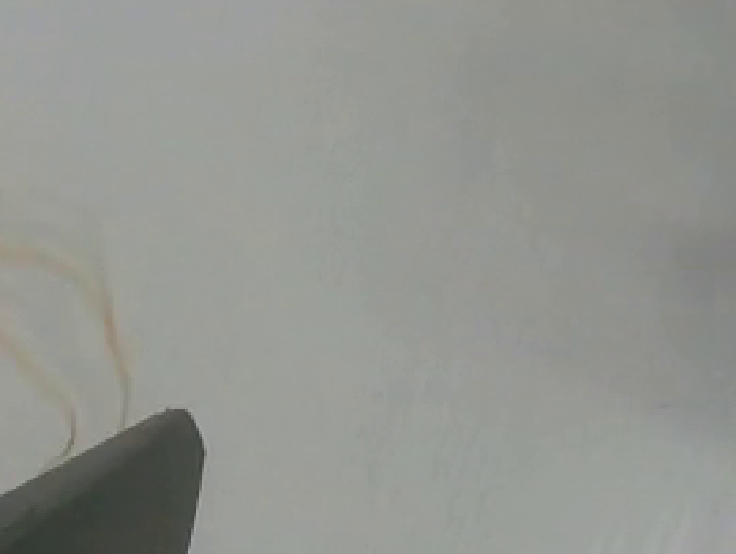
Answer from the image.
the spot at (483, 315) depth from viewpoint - 36.4cm
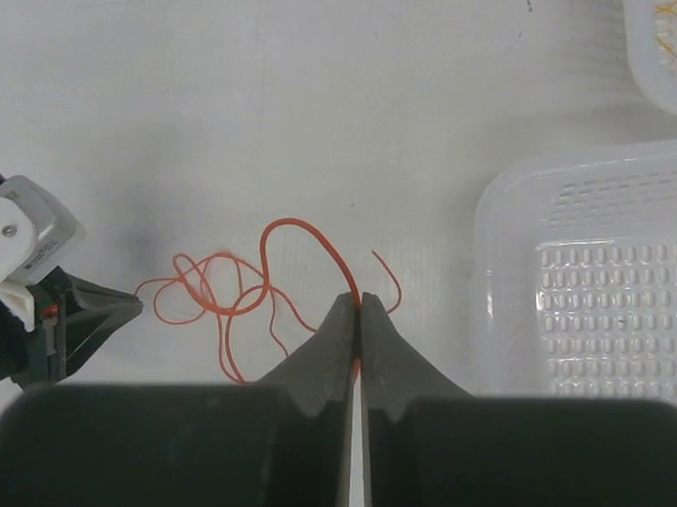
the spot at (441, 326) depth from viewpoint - 35.6cm
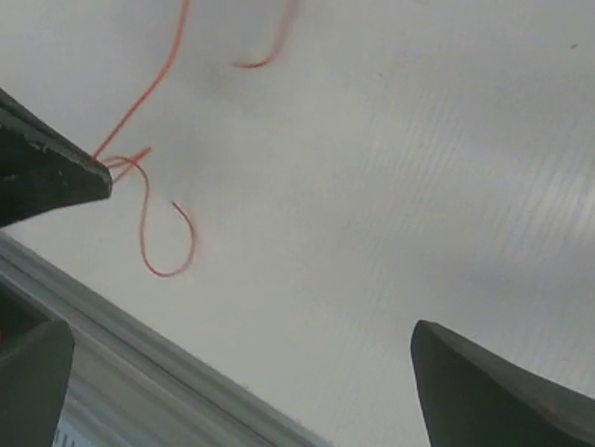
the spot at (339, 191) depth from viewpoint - 36.6cm
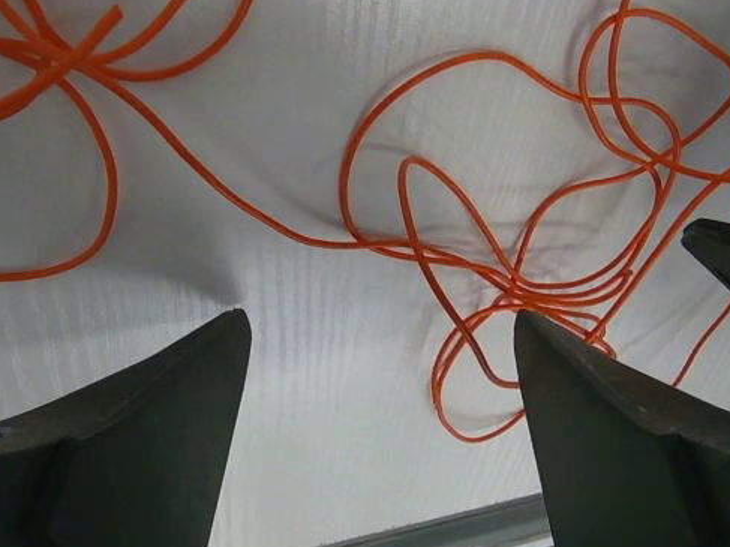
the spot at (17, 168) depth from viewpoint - 11.7cm
